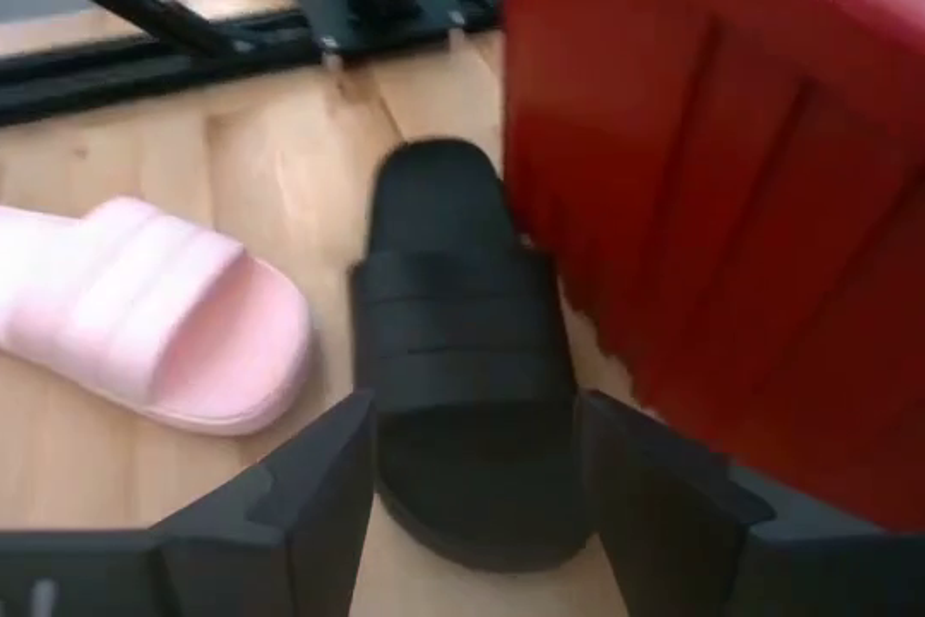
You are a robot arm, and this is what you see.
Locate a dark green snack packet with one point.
not in view
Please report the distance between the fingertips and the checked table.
checked table not visible
